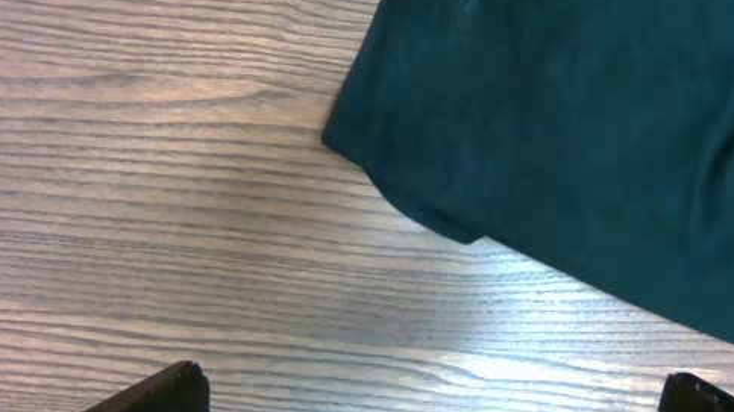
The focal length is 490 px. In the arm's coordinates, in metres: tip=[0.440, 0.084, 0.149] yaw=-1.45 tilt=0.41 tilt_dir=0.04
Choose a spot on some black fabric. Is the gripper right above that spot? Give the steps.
Black fabric: at (625, 108)
Spot straight below the gripper: (423, 267)
Offset right in the picture ≈ 0.101 m
Offset up in the picture ≈ 0.082 m
Picture right, in the arm's axes = (cos(yaw), sin(yaw)) = (cos(-1.45), sin(-1.45)) = (0.121, -0.993)
Picture up, in the arm's axes = (-sin(yaw), cos(yaw)) = (0.993, 0.121)
Move = offset right × picture right + offset up × picture up = 0.101 × (0.121, -0.993) + 0.082 × (0.993, 0.121) = (0.094, -0.090) m
Target = tip + move = (0.440, 0.084) + (0.094, -0.090) = (0.534, -0.006) m
Distance to move = √(0.094² + (-0.090)²) = 0.130 m
Lined up (within 0.02 m)? 0.130 ≥ 0.02, so no
